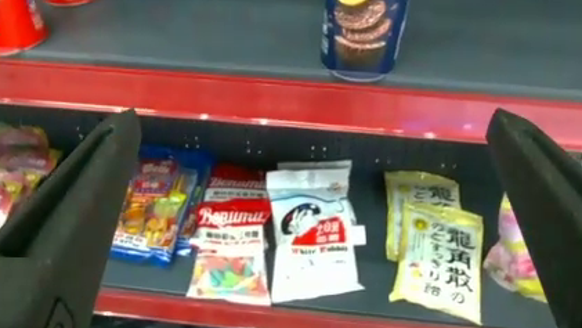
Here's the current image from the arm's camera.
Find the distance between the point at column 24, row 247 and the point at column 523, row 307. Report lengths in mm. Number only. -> 778
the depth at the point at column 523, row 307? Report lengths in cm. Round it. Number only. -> 71
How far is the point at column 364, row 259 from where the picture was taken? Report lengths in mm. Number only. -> 749
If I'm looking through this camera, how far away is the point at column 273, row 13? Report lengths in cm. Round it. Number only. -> 47
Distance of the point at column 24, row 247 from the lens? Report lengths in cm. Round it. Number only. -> 8
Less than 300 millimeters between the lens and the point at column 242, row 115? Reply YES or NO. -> NO
